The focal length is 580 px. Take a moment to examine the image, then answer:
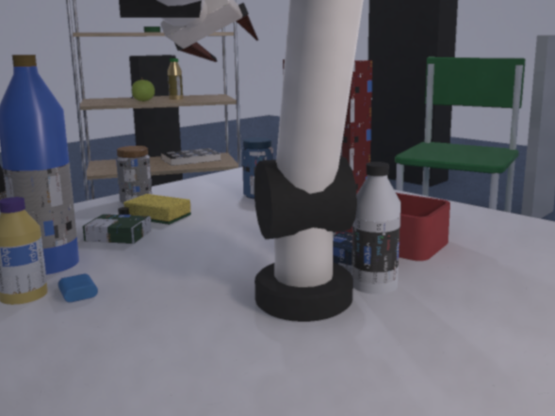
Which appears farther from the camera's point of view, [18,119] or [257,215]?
[18,119]

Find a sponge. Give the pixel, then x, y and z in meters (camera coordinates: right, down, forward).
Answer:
(159, 208), at (-0.215, 0.000, 1.078)

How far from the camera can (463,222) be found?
41.64 inches

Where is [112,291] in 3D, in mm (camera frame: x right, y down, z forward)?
(-222, 112, 805)

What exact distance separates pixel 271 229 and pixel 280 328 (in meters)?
0.118

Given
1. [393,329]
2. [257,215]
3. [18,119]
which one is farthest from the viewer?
[18,119]

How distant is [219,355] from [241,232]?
0.410 metres

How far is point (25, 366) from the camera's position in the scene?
0.629 metres

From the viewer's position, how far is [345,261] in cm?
86.5

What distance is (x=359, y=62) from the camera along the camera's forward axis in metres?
1.018

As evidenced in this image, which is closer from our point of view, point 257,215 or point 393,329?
point 393,329

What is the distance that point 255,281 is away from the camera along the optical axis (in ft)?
2.441

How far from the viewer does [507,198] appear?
254.9cm

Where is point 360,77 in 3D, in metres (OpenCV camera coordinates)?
(0.149, -0.234, 1.028)

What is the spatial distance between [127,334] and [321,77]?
368 mm

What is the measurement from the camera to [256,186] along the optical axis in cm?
73.6

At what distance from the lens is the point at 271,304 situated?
712 millimetres

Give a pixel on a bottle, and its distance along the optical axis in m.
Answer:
(39, 161), 0.821 m

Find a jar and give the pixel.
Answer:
(133,172)

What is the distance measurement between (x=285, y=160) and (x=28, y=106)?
384mm
